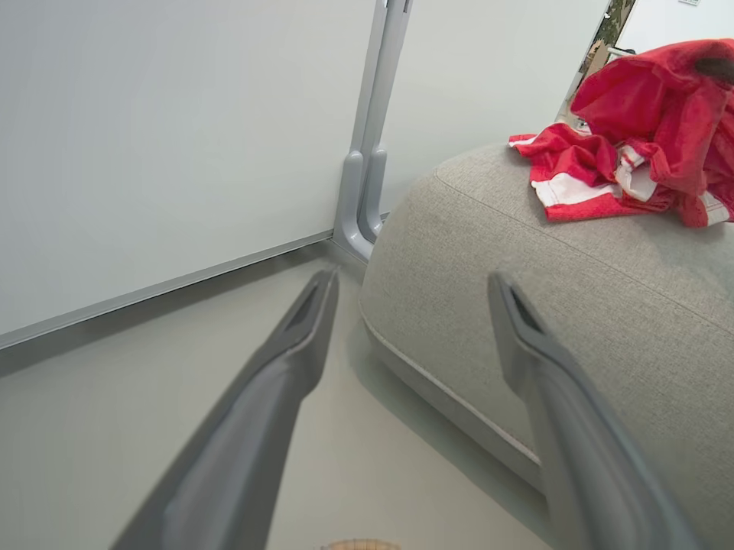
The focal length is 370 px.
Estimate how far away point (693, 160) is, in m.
0.324
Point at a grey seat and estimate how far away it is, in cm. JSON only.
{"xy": [719, 327], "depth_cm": 29.1}
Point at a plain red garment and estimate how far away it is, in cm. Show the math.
Position in the image: (654, 108)
Edges: (620, 58), (659, 209)
Size in the image = √((659 - 620)² + (209 - 58)²) = 156 px
Actual size ≈ 15.2 cm
Depth = focal length × actual size / size in the image = 370 × 15.2 / 156 = 36.1 cm
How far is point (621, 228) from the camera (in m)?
0.350
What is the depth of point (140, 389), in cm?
45.1
